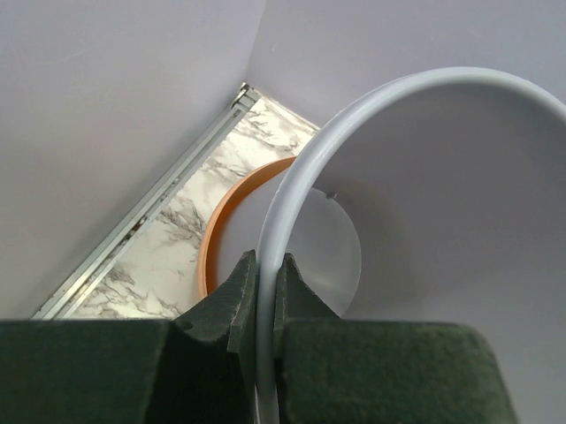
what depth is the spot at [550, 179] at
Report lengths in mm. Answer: ~224 mm
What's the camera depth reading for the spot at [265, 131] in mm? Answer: ~720 mm
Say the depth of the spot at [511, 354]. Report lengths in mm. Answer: ~246 mm
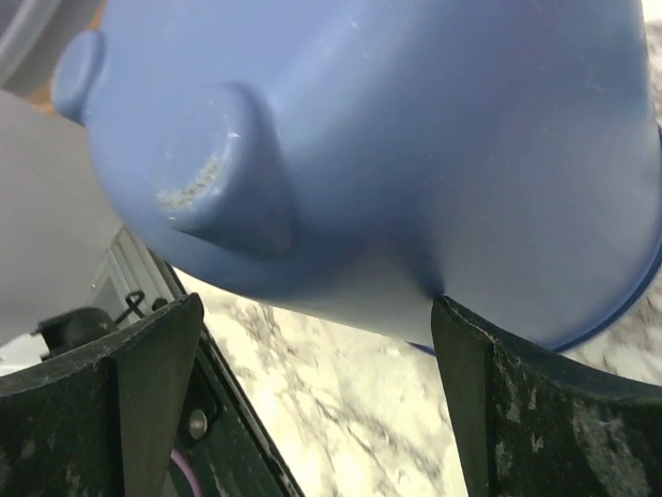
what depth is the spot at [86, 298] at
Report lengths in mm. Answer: ~714 mm
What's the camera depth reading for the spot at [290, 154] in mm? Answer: ~93 mm
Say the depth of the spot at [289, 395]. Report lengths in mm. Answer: ~408 mm
